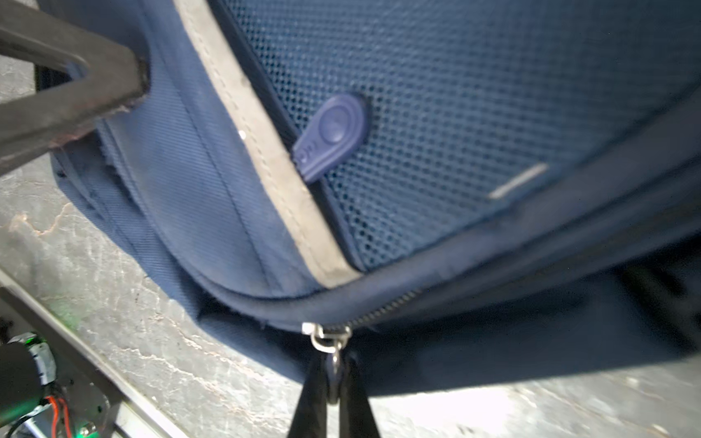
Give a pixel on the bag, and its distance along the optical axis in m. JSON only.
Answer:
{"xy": [468, 94], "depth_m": 0.058}

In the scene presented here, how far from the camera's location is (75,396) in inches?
9.31

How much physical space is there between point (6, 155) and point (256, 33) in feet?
0.289

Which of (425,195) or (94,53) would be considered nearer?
(425,195)

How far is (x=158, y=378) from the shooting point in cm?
21.9

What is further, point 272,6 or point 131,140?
point 131,140

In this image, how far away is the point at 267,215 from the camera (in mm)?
77

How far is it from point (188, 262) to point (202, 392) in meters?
0.161

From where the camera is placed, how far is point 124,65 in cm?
9.1

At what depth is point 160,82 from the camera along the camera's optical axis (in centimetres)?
9.2

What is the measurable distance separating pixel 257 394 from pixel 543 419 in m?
0.169

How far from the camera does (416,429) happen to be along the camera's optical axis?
0.163 m

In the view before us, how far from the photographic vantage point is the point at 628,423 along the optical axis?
0.448 ft

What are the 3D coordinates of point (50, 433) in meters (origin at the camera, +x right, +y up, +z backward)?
(-0.274, -0.183, -0.241)

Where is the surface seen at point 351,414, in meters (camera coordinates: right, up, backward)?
(0.000, -0.044, -0.068)

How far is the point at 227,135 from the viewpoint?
81 mm

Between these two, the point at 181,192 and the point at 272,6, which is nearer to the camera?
the point at 272,6
